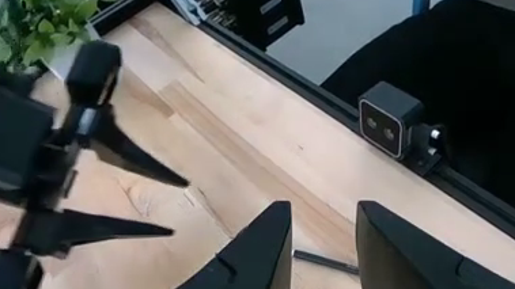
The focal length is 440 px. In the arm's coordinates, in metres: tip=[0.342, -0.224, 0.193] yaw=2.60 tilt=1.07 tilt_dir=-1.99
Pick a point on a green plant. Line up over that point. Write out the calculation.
Green plant: at (59, 2)
Spot straight below the gripper: below the picture
Error right in the picture: about -0.263 m
Error up in the picture: about 0.332 m
Picture right, in the arm's axes = (cos(yaw), sin(yaw)) = (cos(2.60), sin(2.60)) = (-0.857, 0.516)
Picture up, in the arm's axes = (-sin(yaw), cos(yaw)) = (-0.516, -0.857)
Move = error right * picture right + error up * picture up = -0.263 * (-0.857, 0.516) + 0.332 * (-0.516, -0.857) = (0.054, -0.420) m
Target = tip + move = (0.342, -0.224) + (0.054, -0.420) = (0.396, -0.644) m
Distance to move = sqrt(0.054^2 + (-0.420)^2) = 0.423 m
Already lined up (within 0.02 m)? 0.423 >= 0.02, so no
